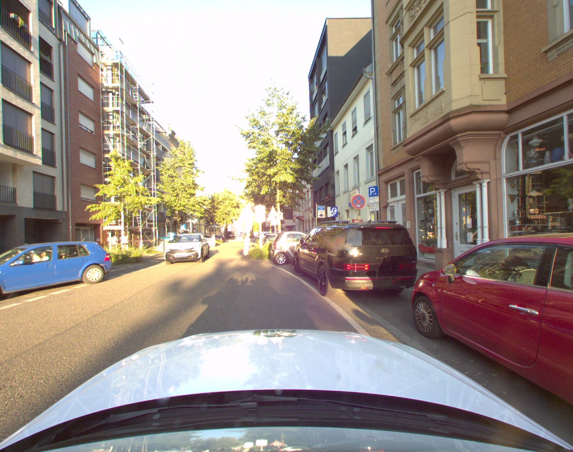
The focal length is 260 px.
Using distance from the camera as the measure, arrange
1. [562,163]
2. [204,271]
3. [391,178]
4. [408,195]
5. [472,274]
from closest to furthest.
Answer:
1. [472,274]
2. [562,163]
3. [204,271]
4. [408,195]
5. [391,178]

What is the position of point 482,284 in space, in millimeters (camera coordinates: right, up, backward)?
(2056, -609, -2907)

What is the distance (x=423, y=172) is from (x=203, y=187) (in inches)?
813

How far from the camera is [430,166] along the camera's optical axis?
9166mm

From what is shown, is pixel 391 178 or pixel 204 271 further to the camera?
pixel 391 178

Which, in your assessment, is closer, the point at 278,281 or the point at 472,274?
the point at 472,274

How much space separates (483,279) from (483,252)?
0.30m

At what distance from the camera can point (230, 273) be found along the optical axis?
9381mm

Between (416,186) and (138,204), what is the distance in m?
14.6

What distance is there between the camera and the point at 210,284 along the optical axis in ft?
24.8

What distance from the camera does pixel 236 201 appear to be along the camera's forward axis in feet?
220

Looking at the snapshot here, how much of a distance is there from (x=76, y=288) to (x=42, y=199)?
501 inches

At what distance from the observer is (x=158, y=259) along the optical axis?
16.2m

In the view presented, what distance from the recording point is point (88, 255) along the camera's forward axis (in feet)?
26.5

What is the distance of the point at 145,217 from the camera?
29271mm

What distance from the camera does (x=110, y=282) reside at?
27.4 ft

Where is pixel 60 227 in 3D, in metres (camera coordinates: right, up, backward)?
(-15.63, -0.07, -17.30)

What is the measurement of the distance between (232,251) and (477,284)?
65.8ft

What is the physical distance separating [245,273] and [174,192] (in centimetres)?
1735

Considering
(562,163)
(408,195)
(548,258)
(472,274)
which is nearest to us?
(548,258)

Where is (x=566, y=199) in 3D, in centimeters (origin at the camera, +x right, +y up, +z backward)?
(652, 60, -659)

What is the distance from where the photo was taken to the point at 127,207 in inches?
619

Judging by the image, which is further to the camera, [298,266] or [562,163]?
[298,266]
